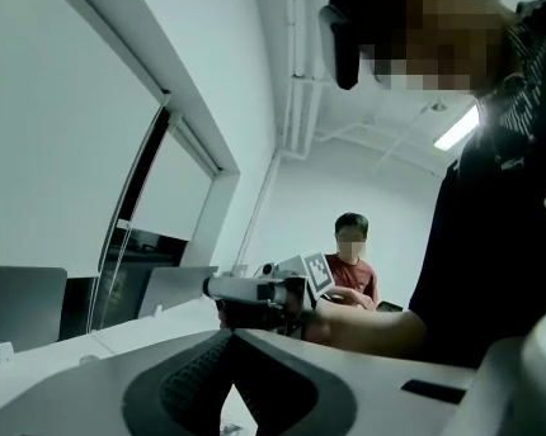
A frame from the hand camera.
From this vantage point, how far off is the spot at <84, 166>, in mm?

394 mm

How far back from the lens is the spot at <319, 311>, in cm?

25.9 cm

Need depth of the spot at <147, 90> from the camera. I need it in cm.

53.9 cm

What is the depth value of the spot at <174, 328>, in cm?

65.1 cm

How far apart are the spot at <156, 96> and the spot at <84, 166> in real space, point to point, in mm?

385 mm

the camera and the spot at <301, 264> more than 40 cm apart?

no

